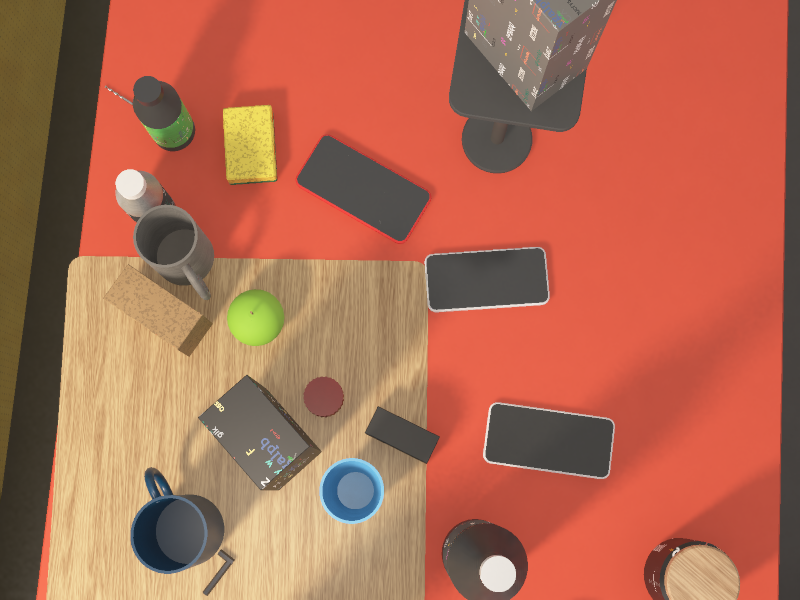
the bottle @ <163, 113> depth from viewpoint = 1.2 metres.
nearest pick (the sponge @ <249, 144>, the point at <489, 65>) = The point at <489, 65>.
camera-to-cap @ <323, 396> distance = 1.3 metres.
direct distance the cap @ <323, 396>–the bottle @ <163, 113> = 0.4 metres.
closer to viewer the point at <77, 200> vs the phone @ <486, 279> = The phone @ <486, 279>.
the point at <311, 171> depth value = 1.3 metres.
the point at <382, 233> range from camera = 1.3 metres.
